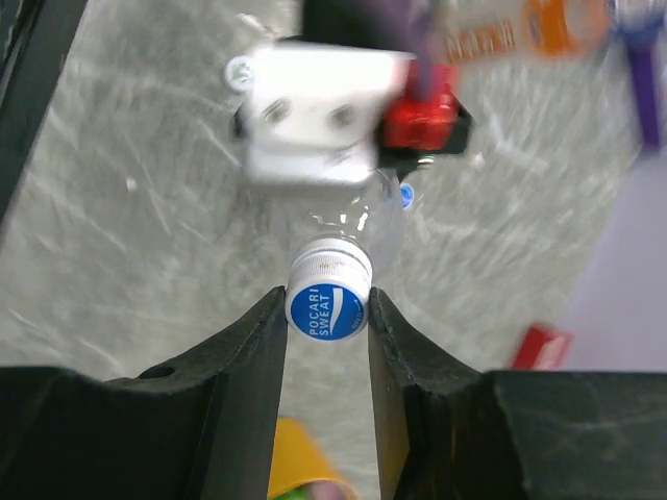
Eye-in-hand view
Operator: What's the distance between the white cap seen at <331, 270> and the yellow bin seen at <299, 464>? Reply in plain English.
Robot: Measured in 3D, the distance from the white cap seen at <331, 270> to the yellow bin seen at <299, 464> is 32.7 cm.
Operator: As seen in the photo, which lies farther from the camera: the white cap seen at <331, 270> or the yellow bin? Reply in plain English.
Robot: Of the white cap seen at <331, 270> and the yellow bin, the one sitting further away is the yellow bin.
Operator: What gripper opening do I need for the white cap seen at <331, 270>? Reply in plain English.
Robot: The white cap seen at <331, 270> has a width of 2.8 cm.
